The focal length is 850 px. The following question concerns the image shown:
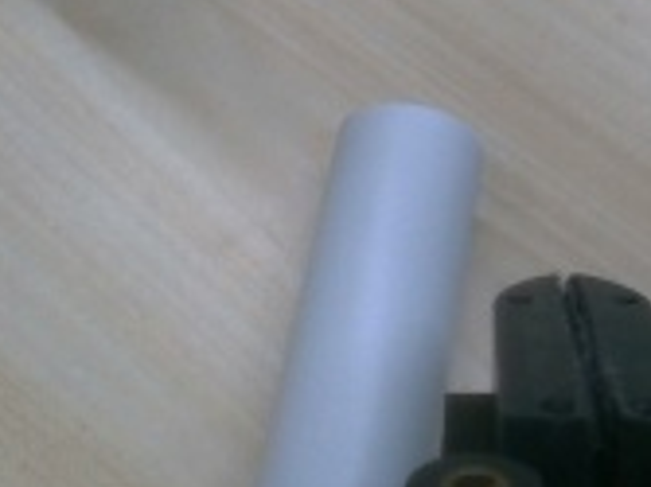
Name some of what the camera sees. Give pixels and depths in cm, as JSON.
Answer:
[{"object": "tube", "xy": [380, 333], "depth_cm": 14.2}]

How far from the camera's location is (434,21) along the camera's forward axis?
0.177 metres

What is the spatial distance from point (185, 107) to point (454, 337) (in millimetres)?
67

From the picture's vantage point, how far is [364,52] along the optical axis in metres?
0.174

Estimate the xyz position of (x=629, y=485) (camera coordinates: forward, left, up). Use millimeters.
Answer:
(72, -27, -22)

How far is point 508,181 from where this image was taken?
0.161 meters

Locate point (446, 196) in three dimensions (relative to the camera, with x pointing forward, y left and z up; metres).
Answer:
(0.152, -0.022, 0.008)

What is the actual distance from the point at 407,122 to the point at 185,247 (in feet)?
0.148

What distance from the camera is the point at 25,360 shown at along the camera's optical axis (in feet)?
0.487

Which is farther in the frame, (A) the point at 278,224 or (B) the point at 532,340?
(A) the point at 278,224

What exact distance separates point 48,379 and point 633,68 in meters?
0.126

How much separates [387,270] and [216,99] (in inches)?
1.97

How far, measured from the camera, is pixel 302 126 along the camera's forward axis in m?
0.167

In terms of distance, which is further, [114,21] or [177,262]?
[114,21]

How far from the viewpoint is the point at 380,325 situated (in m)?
0.143

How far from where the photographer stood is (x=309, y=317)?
14.7cm

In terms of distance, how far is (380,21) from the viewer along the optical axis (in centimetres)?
17.7

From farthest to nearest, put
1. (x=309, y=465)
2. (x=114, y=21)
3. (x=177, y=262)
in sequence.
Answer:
(x=114, y=21) > (x=177, y=262) > (x=309, y=465)
